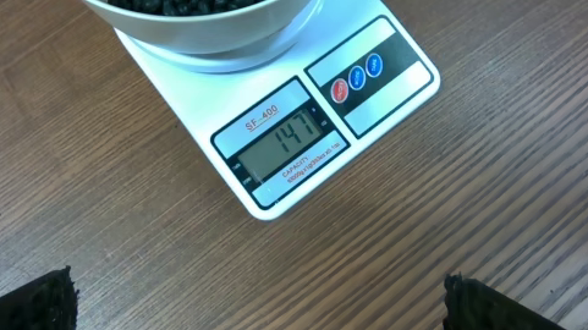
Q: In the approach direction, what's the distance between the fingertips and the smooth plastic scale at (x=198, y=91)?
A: Roughly 16.5 centimetres.
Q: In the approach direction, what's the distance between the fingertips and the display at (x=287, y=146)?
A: Roughly 14.8 centimetres.
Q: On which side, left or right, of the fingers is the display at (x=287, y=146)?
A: Right.
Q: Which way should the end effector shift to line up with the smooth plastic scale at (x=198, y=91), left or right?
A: Left.
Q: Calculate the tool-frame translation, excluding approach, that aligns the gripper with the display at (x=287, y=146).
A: Right by 1.1 centimetres, down by 2.9 centimetres.
